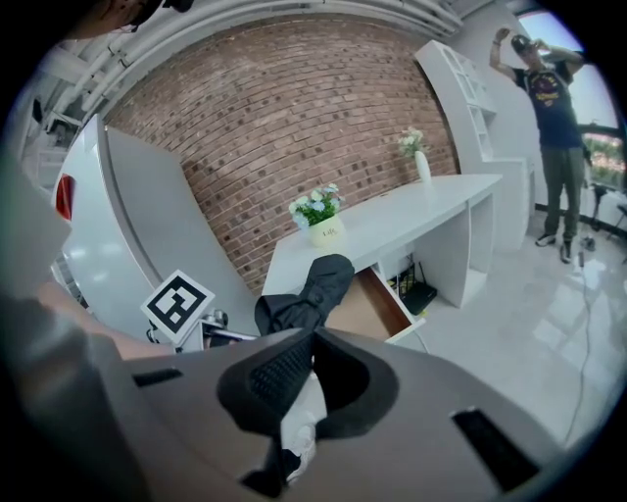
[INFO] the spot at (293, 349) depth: 78 mm
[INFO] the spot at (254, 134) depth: 695 mm
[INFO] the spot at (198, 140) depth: 627 mm
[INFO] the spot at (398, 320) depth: 428 mm
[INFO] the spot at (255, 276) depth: 954 mm
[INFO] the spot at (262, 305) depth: 163 mm
